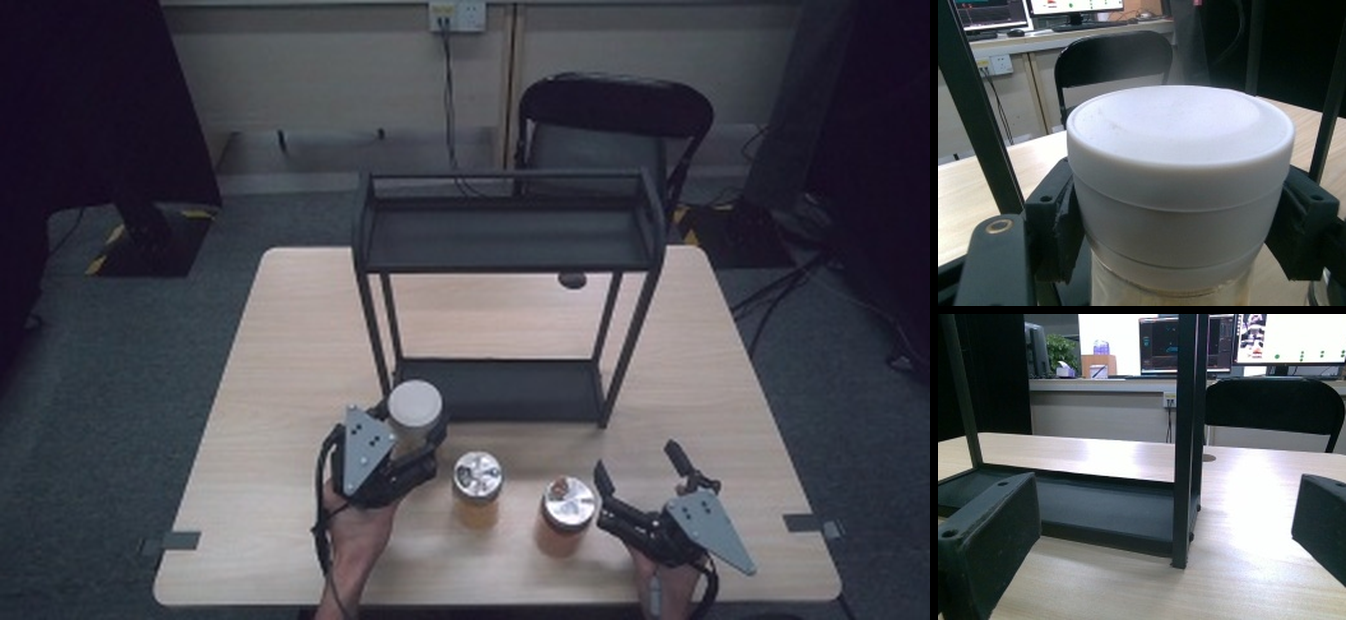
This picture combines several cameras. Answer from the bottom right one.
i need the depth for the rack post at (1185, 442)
Around 19.1 cm.
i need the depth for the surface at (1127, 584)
Around 20.8 cm.
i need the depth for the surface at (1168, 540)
Around 23.6 cm.
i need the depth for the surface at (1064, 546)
Around 25.6 cm.
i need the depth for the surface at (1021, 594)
Around 20.0 cm.
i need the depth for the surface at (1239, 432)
Around 158.9 cm.
